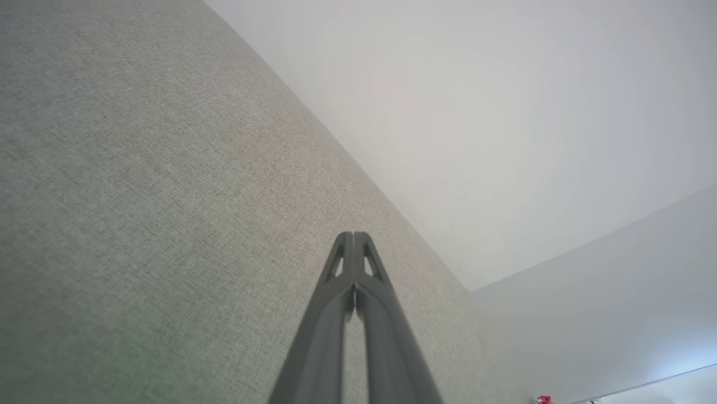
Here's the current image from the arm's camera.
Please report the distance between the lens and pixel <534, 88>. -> I'd say 55.0 cm.
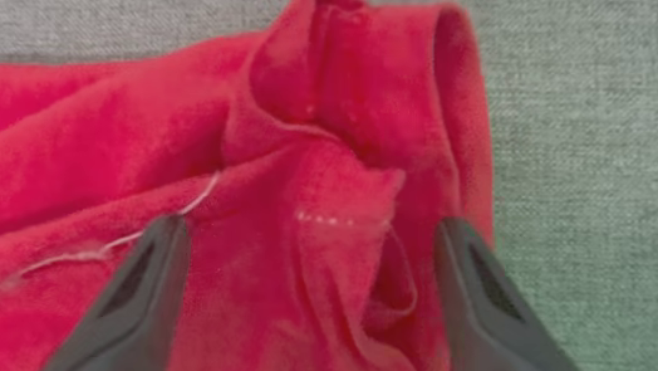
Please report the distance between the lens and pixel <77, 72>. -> I'd say 11.7 cm.
